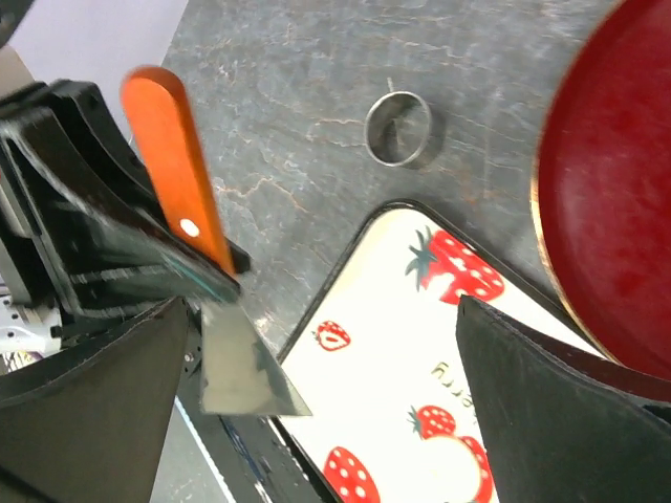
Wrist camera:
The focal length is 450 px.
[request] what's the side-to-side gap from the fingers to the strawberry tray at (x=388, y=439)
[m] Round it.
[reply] 0.06 meters to the right.
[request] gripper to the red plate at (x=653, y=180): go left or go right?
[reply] Right.
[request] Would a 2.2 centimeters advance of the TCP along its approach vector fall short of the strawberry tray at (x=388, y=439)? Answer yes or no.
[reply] Yes.
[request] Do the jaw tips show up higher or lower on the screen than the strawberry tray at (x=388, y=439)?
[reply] Higher.
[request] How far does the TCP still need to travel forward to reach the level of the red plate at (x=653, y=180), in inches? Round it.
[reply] 5 inches.
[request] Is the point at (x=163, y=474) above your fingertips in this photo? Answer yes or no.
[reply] No.
